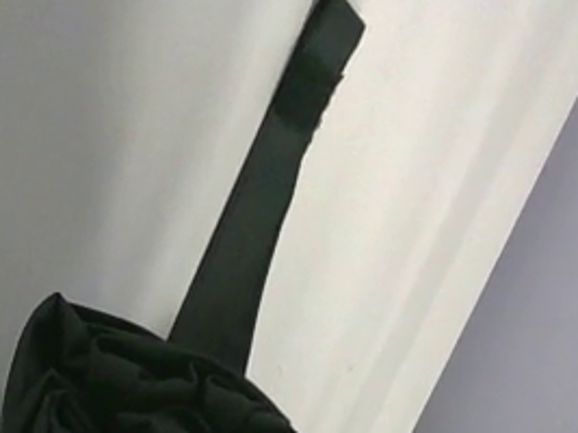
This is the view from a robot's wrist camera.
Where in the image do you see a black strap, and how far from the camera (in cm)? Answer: (273, 187), 25.0 centimetres
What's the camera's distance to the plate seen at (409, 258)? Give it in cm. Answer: The camera can't see the plate from here.
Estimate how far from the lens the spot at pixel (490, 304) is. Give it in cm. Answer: 75.0 centimetres
